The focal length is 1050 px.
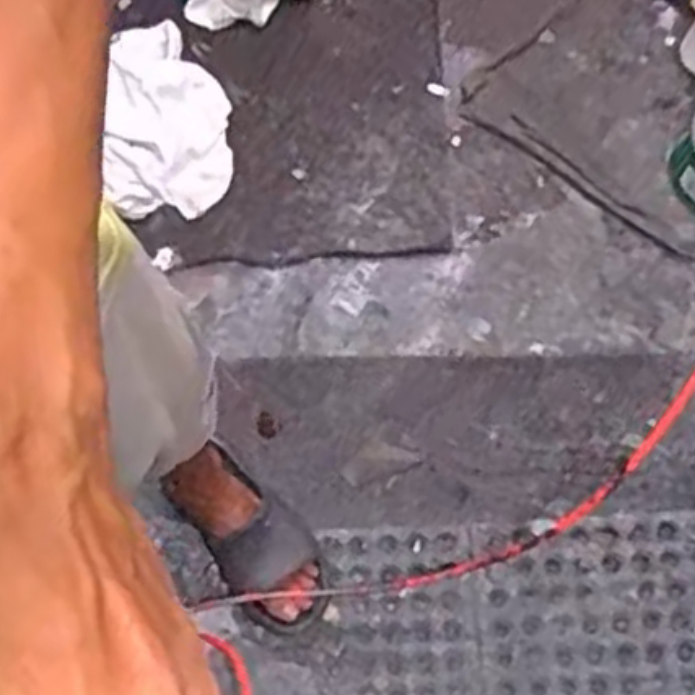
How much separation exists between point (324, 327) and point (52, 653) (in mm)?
1074

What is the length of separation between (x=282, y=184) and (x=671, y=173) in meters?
0.515

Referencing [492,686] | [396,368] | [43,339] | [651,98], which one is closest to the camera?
[43,339]

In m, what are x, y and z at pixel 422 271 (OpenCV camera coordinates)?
(0.095, -0.097, 1.342)

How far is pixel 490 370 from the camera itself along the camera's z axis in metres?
1.315

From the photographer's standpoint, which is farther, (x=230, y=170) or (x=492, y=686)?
(x=230, y=170)

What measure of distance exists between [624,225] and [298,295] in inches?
17.37

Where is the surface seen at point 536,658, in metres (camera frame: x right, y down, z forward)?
(0.217, 0.357, 1.202)

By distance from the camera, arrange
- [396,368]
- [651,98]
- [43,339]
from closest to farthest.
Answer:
[43,339] → [396,368] → [651,98]

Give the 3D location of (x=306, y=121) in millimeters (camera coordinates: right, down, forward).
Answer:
(-55, -306, 1424)

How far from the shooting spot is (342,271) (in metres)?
1.346

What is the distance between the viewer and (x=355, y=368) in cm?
131.7

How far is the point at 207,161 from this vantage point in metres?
1.360

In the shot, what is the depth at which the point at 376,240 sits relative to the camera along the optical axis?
4.557ft

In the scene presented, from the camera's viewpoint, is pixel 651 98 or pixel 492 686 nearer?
pixel 492 686

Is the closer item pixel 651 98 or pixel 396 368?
pixel 396 368

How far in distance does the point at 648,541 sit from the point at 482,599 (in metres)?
0.210

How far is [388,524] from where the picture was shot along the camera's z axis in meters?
1.251

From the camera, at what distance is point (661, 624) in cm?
121.2

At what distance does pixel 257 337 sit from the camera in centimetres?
131.8

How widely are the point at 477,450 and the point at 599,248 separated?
1.070ft

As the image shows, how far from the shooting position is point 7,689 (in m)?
0.258

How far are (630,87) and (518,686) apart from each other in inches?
31.69
